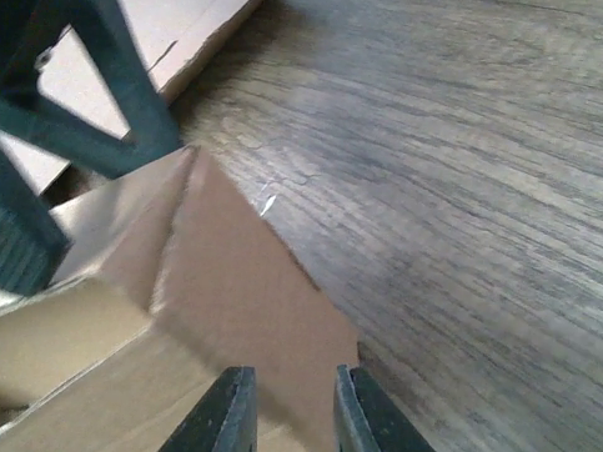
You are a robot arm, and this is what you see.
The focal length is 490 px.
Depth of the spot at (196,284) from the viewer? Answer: 9.5 cm.
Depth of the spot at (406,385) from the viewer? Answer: 15.7 cm.
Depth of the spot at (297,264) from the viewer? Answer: 14.8 cm.
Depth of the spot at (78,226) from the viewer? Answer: 11.2 cm.
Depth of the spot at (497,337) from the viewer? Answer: 15.1 cm.
